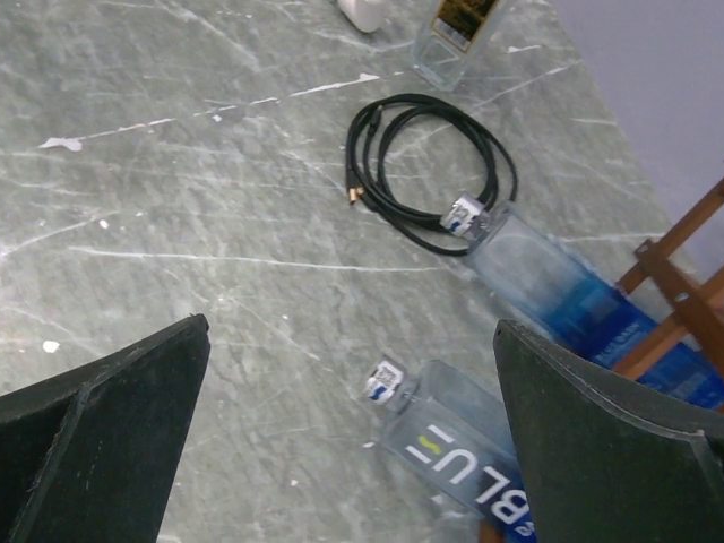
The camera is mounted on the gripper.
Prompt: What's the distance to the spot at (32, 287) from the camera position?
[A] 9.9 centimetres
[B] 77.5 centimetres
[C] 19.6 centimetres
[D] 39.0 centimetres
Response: D

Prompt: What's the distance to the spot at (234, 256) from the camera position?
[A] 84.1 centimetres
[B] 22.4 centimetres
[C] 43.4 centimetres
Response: C

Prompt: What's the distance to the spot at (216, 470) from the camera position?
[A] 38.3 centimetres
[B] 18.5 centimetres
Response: A

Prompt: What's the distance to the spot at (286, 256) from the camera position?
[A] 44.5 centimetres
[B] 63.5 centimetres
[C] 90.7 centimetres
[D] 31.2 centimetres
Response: A

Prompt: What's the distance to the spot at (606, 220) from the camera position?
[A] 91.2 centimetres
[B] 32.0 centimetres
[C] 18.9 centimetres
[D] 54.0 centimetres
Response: D

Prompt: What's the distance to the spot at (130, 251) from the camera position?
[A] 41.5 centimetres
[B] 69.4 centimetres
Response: A

